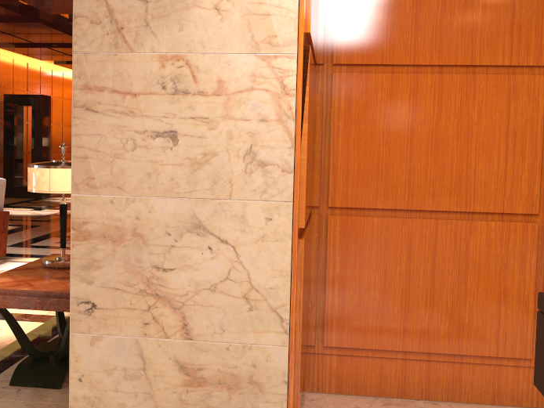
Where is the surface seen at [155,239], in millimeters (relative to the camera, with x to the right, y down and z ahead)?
(-488, 148, 2894)

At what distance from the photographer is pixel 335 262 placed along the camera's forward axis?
13.0 feet

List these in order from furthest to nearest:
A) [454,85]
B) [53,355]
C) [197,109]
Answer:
[53,355], [454,85], [197,109]

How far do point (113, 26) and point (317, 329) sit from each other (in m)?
2.09

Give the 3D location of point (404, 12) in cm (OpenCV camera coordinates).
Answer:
(73, -105, 381)

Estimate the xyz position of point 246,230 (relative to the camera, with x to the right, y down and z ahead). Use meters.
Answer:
(-0.11, 0.11, 2.86)

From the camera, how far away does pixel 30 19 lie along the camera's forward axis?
10820mm

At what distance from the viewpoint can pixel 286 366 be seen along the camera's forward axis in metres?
2.89

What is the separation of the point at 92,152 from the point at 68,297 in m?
1.16

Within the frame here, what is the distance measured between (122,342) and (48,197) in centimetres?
1471

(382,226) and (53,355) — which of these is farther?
(53,355)

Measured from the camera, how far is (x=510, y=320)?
3900 mm

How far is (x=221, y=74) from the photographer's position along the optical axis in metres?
2.81

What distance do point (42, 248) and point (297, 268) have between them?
6858 mm

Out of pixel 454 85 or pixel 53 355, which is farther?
pixel 53 355

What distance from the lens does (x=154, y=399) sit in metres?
2.95

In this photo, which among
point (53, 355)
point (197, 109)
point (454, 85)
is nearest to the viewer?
point (197, 109)

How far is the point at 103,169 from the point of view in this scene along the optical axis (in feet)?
9.48

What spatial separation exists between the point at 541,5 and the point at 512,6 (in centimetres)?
15

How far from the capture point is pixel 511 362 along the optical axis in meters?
3.94

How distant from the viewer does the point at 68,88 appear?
68.3 ft

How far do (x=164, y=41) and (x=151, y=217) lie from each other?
0.73 m

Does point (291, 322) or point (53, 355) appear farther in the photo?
point (53, 355)
